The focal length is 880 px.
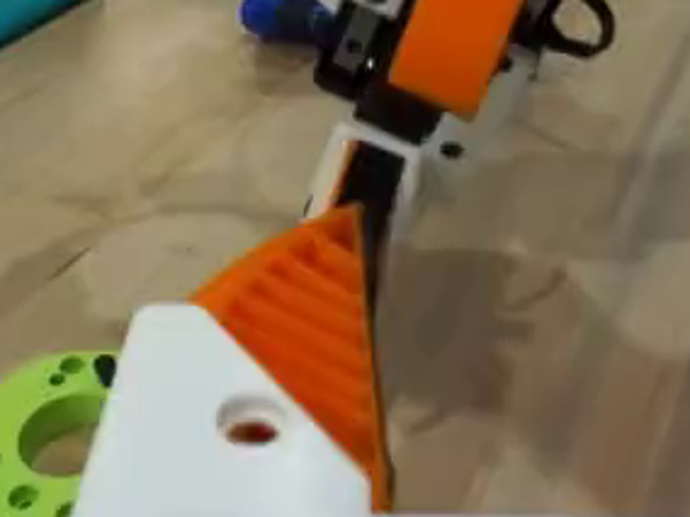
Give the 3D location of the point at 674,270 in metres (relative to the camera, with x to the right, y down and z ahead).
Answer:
(0.165, 0.006, 0.441)

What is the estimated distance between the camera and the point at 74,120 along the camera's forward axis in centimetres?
54.1

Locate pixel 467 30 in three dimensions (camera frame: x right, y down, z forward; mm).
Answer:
(25, -47, 177)

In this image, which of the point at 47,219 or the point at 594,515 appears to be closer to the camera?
the point at 594,515

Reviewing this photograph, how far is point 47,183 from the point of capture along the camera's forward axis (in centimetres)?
49.0

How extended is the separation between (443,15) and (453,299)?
256 mm

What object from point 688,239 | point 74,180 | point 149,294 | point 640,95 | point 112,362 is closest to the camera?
point 112,362

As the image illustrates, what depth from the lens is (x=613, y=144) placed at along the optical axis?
1.726ft

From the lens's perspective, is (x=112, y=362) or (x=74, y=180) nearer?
(x=112, y=362)

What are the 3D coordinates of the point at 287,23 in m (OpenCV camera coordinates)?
(-0.039, -0.161, 0.597)

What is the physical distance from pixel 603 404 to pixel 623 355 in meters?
0.032

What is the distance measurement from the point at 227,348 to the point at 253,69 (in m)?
0.495

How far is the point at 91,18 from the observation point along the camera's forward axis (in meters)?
0.645

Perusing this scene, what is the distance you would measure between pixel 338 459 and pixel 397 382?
0.285m

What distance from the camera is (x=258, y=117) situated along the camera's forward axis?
1.788ft

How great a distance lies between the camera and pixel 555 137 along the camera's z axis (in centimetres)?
53.2

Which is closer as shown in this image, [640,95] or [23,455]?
[23,455]

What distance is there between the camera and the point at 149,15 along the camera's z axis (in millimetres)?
650

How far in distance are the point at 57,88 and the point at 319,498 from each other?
0.524m

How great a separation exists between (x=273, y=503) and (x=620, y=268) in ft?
1.237

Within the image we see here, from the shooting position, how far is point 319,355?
123 millimetres

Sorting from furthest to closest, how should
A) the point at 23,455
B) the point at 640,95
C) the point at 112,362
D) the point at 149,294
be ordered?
the point at 640,95
the point at 149,294
the point at 112,362
the point at 23,455

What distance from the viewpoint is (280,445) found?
0.104 m
